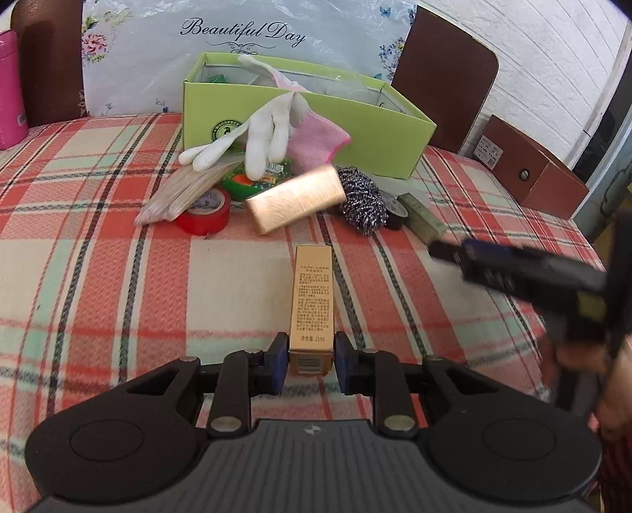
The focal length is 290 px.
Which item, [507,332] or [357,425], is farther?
[507,332]

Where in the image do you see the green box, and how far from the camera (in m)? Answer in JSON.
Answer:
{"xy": [356, 130], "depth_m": 0.286}

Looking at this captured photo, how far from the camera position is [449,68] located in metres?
0.380

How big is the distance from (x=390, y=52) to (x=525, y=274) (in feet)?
1.294

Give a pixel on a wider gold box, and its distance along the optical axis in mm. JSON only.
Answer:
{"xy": [296, 199], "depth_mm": 224}

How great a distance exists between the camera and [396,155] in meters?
0.324

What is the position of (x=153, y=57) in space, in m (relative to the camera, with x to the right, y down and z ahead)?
(-0.220, -0.292, 0.284)

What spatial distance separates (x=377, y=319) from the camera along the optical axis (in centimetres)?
21.0

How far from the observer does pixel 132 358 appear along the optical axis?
146mm

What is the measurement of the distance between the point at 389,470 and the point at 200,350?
0.474 ft

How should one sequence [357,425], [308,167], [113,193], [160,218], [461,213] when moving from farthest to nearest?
[461,213] > [308,167] > [113,193] > [160,218] > [357,425]

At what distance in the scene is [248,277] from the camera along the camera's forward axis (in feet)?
0.680

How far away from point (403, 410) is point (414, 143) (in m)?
0.322

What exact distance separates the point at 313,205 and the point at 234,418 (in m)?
0.189

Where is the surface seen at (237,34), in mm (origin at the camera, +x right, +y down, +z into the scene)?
(-102, -316, 296)

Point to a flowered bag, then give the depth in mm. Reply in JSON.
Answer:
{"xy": [237, 43], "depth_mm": 308}

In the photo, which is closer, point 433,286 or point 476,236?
point 433,286

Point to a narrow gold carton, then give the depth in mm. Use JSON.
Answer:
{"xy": [312, 300], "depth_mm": 147}

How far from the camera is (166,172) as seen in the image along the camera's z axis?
0.255m

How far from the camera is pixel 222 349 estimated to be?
168 mm

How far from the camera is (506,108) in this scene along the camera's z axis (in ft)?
1.550
